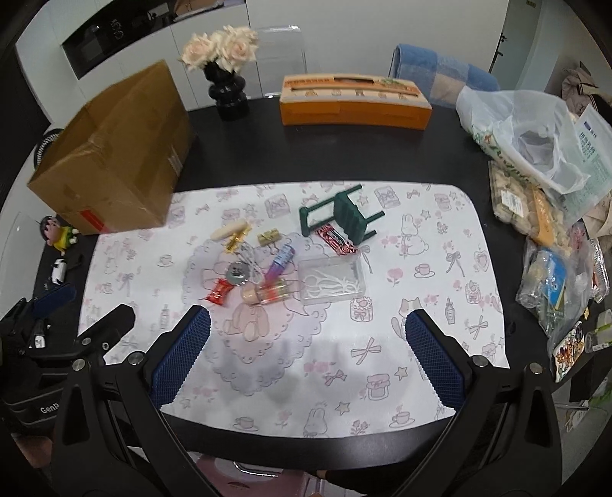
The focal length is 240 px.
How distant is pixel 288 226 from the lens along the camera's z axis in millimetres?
364

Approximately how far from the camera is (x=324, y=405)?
24.7cm

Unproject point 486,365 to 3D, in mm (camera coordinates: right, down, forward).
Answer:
(69, 48, 62)

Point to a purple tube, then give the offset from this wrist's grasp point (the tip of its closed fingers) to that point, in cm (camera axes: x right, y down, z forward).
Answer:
(281, 262), offset (-3.5, -0.8, 19.0)

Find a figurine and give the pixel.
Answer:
(57, 233)

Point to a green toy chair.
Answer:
(344,214)

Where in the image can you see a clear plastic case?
(332, 283)

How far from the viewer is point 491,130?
14.53 inches

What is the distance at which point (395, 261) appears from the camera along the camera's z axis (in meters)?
0.329

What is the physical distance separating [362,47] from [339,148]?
99.6 centimetres

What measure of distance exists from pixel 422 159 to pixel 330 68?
1010 millimetres

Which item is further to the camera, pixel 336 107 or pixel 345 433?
pixel 336 107

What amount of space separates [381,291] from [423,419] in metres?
0.203

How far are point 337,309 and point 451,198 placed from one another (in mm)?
293

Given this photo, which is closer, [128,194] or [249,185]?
[128,194]

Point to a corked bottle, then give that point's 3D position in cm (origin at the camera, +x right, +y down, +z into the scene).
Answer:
[268, 293], at (-5.0, 6.8, 30.0)

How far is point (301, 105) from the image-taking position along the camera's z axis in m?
0.429

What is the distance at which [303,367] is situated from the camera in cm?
27.1

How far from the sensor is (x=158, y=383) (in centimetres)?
6.2

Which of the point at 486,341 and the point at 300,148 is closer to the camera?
the point at 486,341

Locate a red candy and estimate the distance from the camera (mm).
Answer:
(218, 293), 304 mm

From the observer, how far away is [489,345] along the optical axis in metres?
0.256

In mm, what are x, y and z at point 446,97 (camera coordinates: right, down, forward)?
(494, -509, 607)
